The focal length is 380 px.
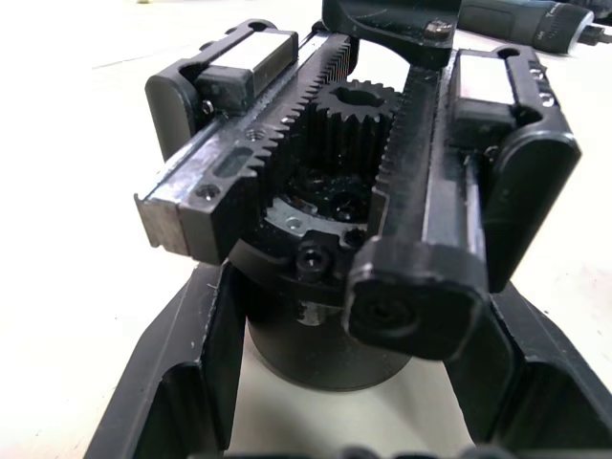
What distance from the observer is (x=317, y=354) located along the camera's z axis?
0.08 metres

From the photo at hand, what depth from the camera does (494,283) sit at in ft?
0.20

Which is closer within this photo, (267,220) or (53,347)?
(267,220)

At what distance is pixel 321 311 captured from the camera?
65 millimetres

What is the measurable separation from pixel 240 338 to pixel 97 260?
67mm

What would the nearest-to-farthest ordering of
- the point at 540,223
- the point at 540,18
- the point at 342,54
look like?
the point at 540,223 < the point at 342,54 < the point at 540,18

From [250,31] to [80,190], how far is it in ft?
0.36

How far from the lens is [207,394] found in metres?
0.06

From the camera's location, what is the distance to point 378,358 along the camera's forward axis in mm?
78

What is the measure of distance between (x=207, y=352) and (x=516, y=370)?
4.9cm

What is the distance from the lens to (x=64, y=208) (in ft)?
0.45

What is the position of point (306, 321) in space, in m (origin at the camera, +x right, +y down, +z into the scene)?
(0.000, 0.018, 0.069)

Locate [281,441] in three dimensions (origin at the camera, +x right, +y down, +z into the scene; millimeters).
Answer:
(-5, 48, 83)

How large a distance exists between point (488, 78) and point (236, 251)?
0.05 m

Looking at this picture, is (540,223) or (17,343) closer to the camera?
(540,223)

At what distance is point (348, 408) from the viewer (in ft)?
0.29

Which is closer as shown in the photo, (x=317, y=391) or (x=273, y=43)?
(x=273, y=43)

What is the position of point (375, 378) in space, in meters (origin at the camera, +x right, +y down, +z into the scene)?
(0.016, 0.036, 0.089)

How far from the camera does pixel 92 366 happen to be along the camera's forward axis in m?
0.09

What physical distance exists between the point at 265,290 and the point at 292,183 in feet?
0.07

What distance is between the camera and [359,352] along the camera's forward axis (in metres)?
0.08

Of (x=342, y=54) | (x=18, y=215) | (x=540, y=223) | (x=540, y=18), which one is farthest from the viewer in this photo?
(x=540, y=18)
